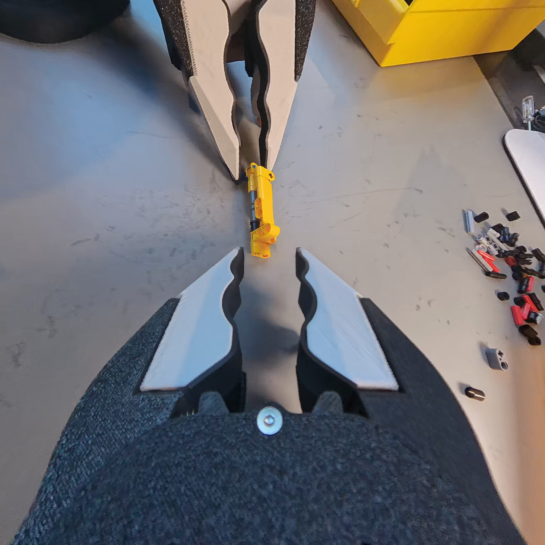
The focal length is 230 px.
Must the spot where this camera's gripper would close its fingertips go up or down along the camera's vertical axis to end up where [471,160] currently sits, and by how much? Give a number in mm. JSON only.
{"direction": "up", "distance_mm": 106}

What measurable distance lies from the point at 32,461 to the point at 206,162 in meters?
0.202

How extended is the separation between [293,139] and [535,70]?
0.437m

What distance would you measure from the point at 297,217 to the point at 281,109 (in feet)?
0.246

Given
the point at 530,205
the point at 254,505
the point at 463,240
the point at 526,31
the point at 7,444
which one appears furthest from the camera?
the point at 526,31

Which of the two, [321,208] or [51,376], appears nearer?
[51,376]

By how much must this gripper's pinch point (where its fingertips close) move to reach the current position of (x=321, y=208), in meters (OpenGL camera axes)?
(0.040, 0.039, -0.037)

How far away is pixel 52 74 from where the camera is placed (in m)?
0.178

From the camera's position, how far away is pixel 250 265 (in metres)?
0.163

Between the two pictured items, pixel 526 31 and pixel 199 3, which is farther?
pixel 526 31

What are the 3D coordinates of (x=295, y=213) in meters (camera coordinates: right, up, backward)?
(0.019, 0.047, -0.183)

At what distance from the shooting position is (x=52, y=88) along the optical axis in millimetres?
175

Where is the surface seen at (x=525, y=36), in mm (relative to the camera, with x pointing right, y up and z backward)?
(362, 338, -327)

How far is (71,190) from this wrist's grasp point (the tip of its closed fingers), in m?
0.141

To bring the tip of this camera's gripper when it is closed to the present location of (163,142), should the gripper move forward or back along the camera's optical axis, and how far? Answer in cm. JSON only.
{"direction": "forward", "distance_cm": 2.7}

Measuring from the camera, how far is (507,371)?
17.6 centimetres

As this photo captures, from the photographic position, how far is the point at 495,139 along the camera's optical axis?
26.8 cm

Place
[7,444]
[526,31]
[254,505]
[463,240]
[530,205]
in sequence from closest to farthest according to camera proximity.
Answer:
1. [254,505]
2. [7,444]
3. [463,240]
4. [530,205]
5. [526,31]

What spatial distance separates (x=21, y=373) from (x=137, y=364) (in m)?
0.108

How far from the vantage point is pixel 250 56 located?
17.2 centimetres

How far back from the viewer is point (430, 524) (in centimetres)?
3.8

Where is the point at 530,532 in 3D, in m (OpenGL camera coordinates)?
(0.161, -0.162, -0.143)

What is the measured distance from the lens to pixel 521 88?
317mm

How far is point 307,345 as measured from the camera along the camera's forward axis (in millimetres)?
74

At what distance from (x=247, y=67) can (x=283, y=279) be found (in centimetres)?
17.3

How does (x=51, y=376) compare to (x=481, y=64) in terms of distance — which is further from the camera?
(x=481, y=64)
